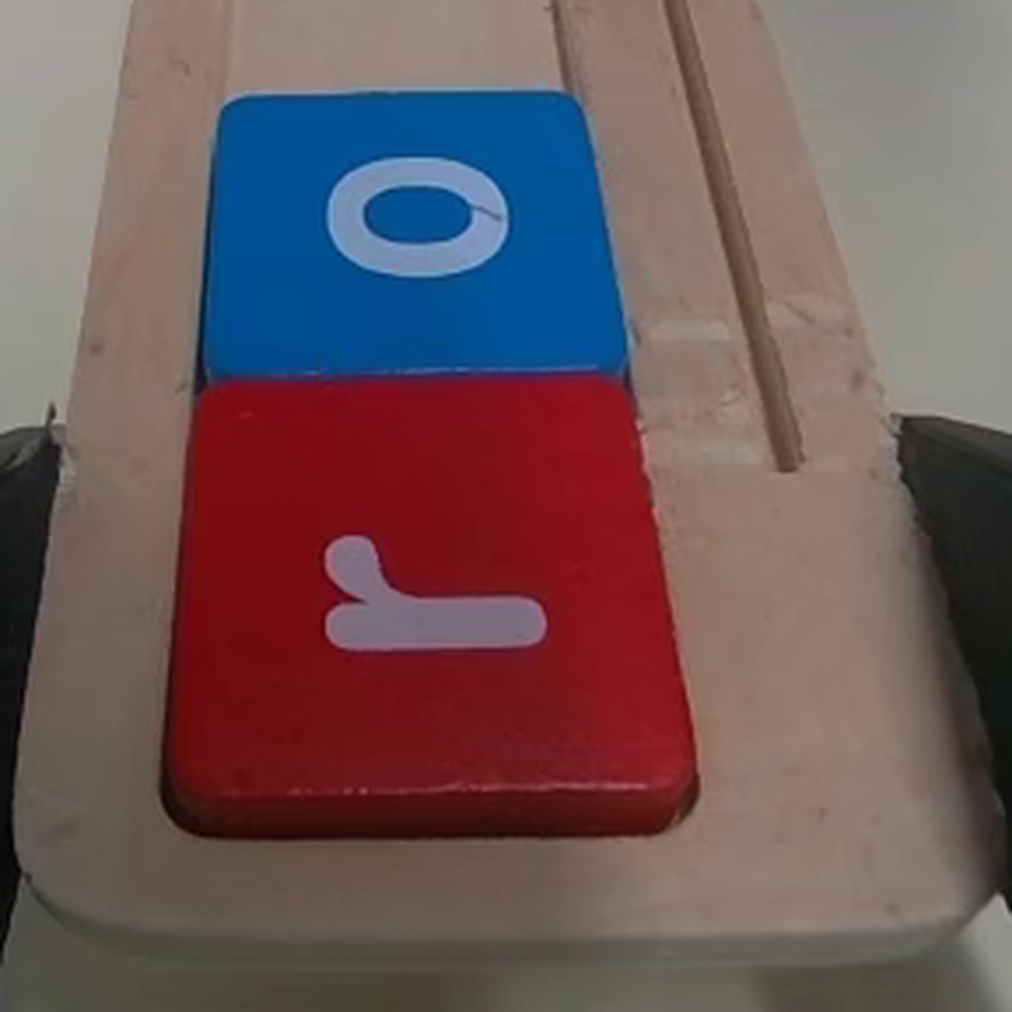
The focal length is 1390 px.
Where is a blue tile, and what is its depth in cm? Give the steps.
Location: (390, 232)
Opposite edges: (212, 238), (608, 231)
Size in the image = sqrt((608 - 212)^2 + (238 - 231)^2) = 396 px
Actual size: about 3.1 cm
Depth = focal length * actual size / size in the image = 1390 * 3.1 / 396 = 10.9 cm
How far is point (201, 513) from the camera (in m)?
0.091
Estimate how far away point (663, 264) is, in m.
0.113
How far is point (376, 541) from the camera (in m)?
0.089
